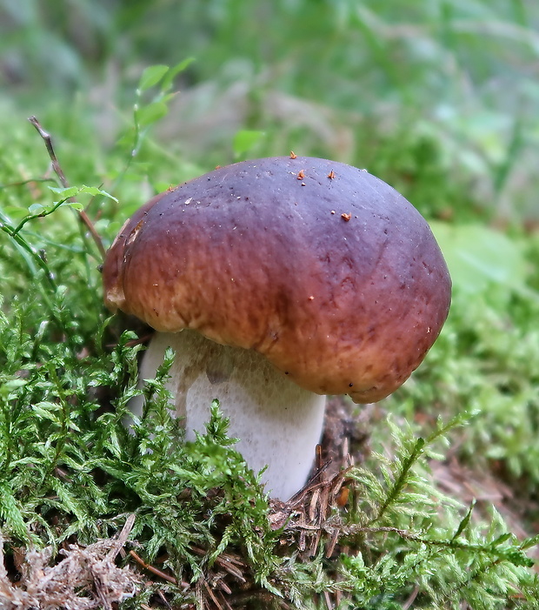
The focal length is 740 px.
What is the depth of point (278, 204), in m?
0.189
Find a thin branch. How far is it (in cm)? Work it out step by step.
Pixel: (64, 183)
Endpoints: (31, 117), (104, 256)
Apparent size = sqrt((104 - 31)**2 + (256 - 117)**2) = 157 px
Real size ~ 4.7 cm
Distance from the camera = focal length * real size / apparent size = 740 * 4.7 / 157 = 22.2 cm
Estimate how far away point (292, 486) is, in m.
0.219
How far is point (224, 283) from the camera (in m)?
0.184
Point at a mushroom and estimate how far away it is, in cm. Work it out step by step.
Pixel: (281, 299)
Endpoints: (109, 305), (450, 289)
Apparent size = sqrt((450 - 109)**2 + (305 - 289)**2) = 341 px
Real size ~ 8.8 cm
Distance from the camera = focal length * real size / apparent size = 740 * 8.8 / 341 = 19.1 cm
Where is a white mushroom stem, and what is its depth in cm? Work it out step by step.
Pixel: (246, 405)
Endpoints: (152, 338), (312, 457)
Apparent size = sqrt((312 - 152)**2 + (457 - 338)**2) = 199 px
Real size ~ 5.6 cm
Distance from the camera = focal length * real size / apparent size = 740 * 5.6 / 199 = 20.8 cm
